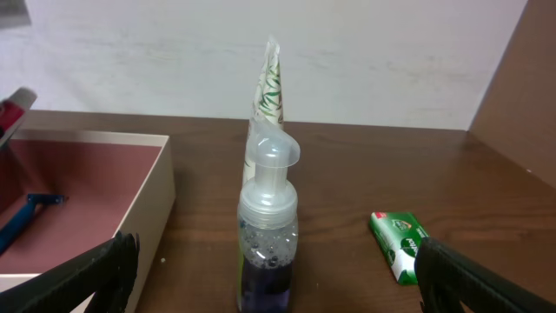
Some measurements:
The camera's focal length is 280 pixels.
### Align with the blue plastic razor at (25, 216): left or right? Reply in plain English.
Left, as far as I can tell.

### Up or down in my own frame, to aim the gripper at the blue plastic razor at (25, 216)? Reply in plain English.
Move the gripper down.

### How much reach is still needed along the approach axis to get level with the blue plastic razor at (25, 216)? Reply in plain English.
Close to 0.181 m.

